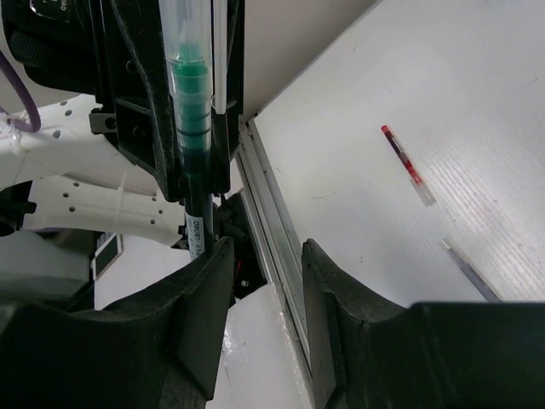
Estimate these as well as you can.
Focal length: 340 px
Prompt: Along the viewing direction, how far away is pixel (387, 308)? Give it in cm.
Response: 7.4 cm

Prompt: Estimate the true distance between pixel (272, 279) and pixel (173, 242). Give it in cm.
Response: 16.8 cm

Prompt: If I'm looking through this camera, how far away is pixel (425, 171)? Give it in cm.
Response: 44.8 cm

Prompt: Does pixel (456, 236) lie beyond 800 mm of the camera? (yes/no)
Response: No

